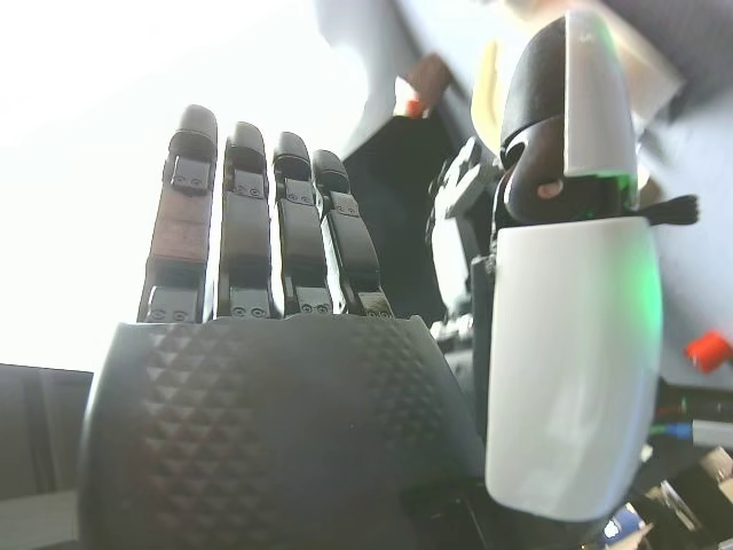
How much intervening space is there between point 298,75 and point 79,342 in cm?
57.9

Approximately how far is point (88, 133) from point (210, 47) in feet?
0.626

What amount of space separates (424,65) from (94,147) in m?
0.449

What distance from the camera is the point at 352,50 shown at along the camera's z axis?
20.21 inches

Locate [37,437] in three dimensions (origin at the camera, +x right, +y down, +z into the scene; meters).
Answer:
(-1.627, 0.697, 1.688)

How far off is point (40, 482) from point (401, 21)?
7.820 feet

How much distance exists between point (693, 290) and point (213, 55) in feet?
2.008

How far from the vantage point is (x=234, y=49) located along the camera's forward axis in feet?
1.531

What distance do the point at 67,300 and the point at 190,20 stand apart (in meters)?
0.457

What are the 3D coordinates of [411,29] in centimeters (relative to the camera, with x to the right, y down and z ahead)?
(6.1, -37.3, 49.7)

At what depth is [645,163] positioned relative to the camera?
0.262 m

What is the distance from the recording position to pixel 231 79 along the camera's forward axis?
488 mm

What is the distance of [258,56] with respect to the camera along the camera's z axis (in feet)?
1.580

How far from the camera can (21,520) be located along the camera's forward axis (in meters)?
1.451

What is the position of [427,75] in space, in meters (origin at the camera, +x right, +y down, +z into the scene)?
(0.079, -0.292, 0.475)

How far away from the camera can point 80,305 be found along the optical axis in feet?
1.899

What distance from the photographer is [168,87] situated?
464mm

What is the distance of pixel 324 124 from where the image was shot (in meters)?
0.569
